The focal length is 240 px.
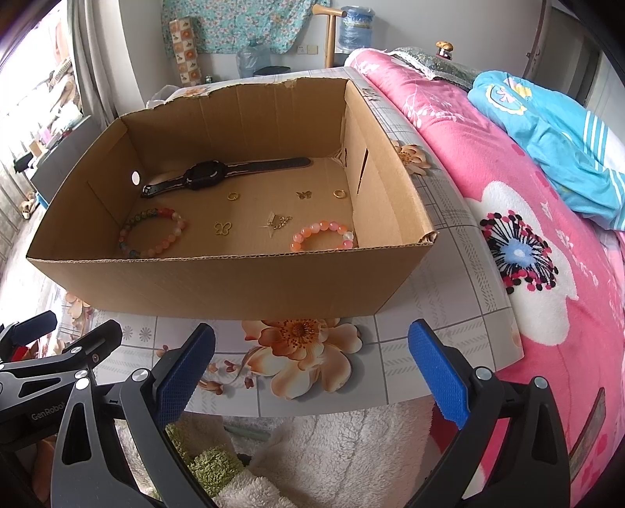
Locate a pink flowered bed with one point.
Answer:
[527,242]

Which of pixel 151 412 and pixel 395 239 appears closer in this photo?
pixel 151 412

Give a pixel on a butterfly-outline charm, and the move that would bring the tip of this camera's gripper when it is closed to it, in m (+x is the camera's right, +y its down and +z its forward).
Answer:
(223, 229), offset (-0.091, -0.067, 0.108)

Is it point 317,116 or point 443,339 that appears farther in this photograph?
point 317,116

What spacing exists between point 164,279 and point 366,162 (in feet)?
0.55

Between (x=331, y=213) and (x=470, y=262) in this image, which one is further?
(x=331, y=213)

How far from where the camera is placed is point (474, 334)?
0.538ft

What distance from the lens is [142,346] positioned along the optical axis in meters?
0.17

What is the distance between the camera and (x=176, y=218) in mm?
238

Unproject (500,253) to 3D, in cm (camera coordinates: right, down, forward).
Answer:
(21.8, -0.7, 21.3)

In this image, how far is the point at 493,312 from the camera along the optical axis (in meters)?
0.17

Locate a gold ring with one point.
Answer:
(233, 196)

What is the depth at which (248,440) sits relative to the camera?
404 millimetres

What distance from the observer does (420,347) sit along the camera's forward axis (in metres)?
0.09

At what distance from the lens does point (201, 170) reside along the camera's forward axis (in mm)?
268

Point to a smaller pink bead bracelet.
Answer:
[324,237]

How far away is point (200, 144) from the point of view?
262mm

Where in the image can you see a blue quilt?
(555, 129)

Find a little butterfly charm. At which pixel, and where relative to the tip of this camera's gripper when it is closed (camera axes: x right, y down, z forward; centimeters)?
(304, 194), offset (-0.8, -10.8, 13.3)

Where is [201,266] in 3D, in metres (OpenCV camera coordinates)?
(-0.049, 0.003, 0.100)

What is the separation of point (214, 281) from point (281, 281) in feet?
0.11

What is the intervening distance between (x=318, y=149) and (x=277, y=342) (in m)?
0.24

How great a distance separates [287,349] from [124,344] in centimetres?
16.3
